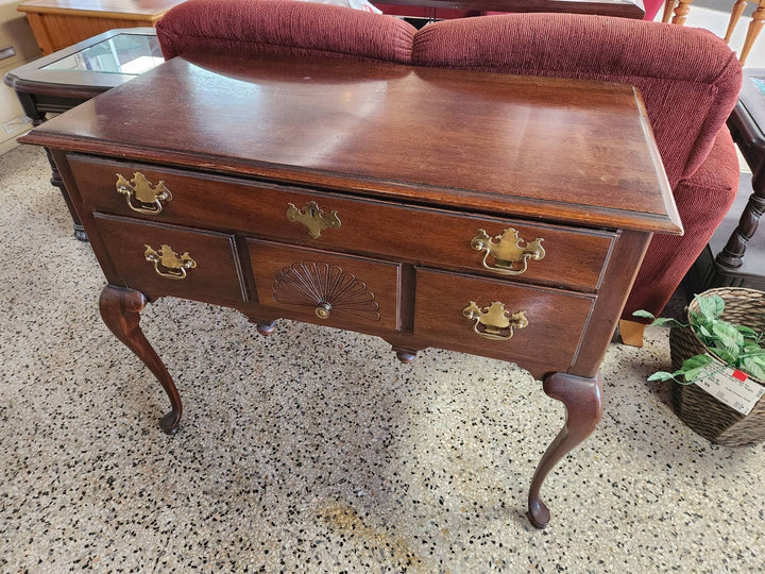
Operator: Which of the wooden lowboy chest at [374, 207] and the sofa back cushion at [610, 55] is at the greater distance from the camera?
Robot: the sofa back cushion
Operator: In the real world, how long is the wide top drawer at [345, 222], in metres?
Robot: around 0.769m
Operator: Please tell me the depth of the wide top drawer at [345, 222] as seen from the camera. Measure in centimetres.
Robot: around 94.6cm
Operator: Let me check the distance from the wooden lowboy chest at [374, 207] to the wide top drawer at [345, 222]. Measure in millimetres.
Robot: around 55mm
